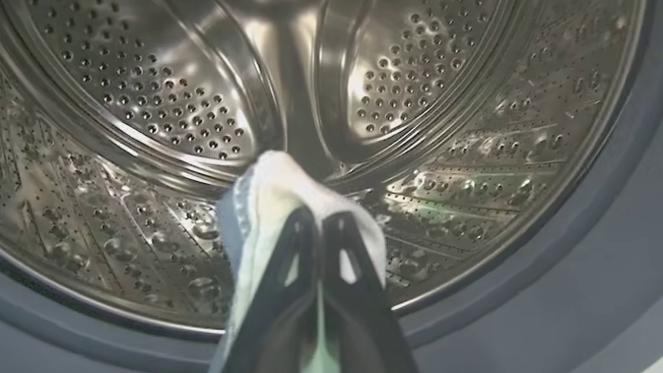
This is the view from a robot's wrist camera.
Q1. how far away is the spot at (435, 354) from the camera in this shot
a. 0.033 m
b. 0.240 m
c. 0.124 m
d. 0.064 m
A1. b. 0.240 m

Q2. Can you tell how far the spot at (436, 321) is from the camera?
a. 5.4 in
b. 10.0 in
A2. b. 10.0 in

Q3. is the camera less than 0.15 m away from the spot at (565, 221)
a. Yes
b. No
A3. b. No

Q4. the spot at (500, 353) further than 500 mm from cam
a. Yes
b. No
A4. b. No

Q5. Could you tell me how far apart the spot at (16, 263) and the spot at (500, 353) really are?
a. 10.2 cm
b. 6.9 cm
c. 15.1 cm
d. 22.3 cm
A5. d. 22.3 cm

